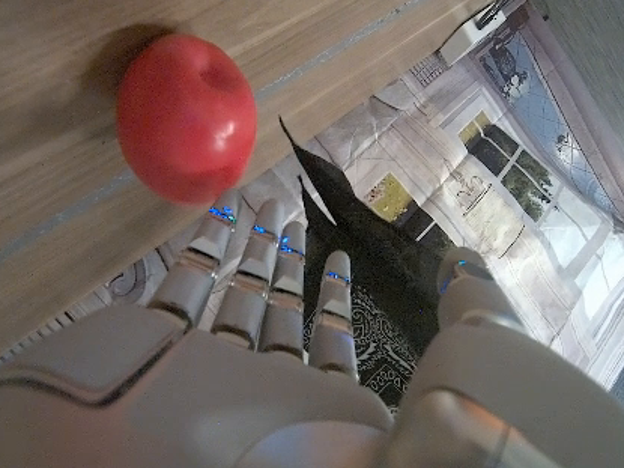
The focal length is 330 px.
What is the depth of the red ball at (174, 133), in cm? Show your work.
Physical size ~ 7.6 cm
Opposite edges: (137, 176), (236, 65)
Size in the image = sqrt((236 - 137)**2 + (176 - 65)**2) = 149 px
Distance from the camera = focal length * physical size / size in the image = 330 * 7.6 / 149 = 16.8 cm
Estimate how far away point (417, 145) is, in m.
0.688
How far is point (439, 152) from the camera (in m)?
0.695
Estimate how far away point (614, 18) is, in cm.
125.8
